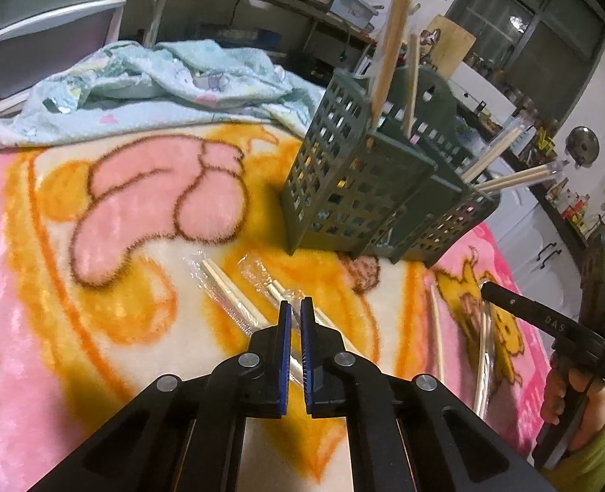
How far is the surface at (387, 181) from where the picture was taken?
Options: 0.548 meters | 0.361 meters | 0.238 meters | 0.157 meters
Answer: 0.157 meters
I'm trying to tell which is farther from the camera, the surface at (291, 416) or the surface at (337, 403).
Options: the surface at (291, 416) | the surface at (337, 403)
Answer: the surface at (291, 416)
Please compute the straight-line distance between the surface at (291, 416) and the surface at (158, 329).
Options: 0.014 meters | 0.048 meters | 0.026 meters | 0.088 meters
Answer: 0.088 meters
What's the z-distance of the surface at (327, 415) from the camera?
Options: 0.433 meters | 0.065 meters | 0.123 meters | 0.231 meters
Answer: 0.065 meters
What depth does the camera see the surface at (433, 316) at?
Options: 0.320 meters | 0.219 meters | 0.103 meters | 0.150 meters
Answer: 0.219 meters
